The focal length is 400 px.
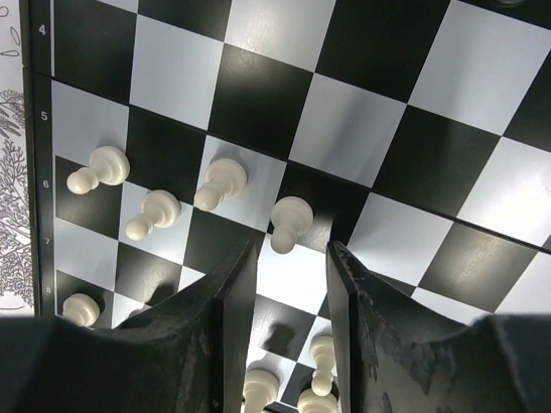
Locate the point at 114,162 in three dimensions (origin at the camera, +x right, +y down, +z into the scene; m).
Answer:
(-0.063, -0.017, 0.156)

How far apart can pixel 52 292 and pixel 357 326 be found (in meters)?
0.182

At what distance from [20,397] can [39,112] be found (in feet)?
0.521

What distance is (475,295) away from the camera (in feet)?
0.488

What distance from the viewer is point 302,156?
0.462ft

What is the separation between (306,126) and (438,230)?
0.061m

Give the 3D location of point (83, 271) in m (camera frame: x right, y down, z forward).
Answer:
(-0.093, 0.031, 0.195)

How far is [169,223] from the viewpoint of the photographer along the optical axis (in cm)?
16.0

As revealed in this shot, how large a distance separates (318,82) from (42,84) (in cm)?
10.8

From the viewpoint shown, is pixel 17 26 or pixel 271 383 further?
pixel 271 383

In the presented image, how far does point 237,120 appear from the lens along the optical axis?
0.141 meters

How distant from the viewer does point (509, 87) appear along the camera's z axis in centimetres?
11.5

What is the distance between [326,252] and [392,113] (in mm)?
57

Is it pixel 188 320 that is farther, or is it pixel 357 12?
pixel 357 12

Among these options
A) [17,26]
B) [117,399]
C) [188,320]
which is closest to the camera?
[117,399]

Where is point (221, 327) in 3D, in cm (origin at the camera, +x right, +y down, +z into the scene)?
(-1.2, 2.6, 8.5)

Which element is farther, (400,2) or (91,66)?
(91,66)

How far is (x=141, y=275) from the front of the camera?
186 millimetres

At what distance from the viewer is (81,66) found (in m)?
0.147

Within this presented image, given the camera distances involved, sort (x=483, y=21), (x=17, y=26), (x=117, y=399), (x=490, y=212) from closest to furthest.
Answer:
1. (x=117, y=399)
2. (x=483, y=21)
3. (x=490, y=212)
4. (x=17, y=26)

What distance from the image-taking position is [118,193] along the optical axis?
169mm

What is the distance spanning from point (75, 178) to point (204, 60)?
0.204 feet

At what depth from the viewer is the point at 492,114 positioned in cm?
11.9
